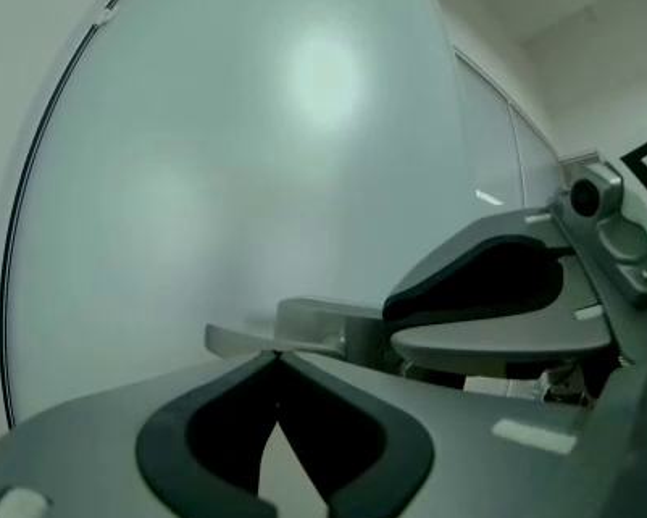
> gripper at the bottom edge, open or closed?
closed, tips together
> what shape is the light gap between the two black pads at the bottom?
It's a narrow triangle pointing up.
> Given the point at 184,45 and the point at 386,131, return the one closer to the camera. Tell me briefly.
The point at 184,45 is closer.
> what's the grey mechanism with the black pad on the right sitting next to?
a big pale glossy panel
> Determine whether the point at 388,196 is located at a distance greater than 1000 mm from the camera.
no
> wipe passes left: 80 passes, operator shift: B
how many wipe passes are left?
There are 80 passes left.
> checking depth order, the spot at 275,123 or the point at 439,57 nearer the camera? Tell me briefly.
Looks like the spot at 275,123.
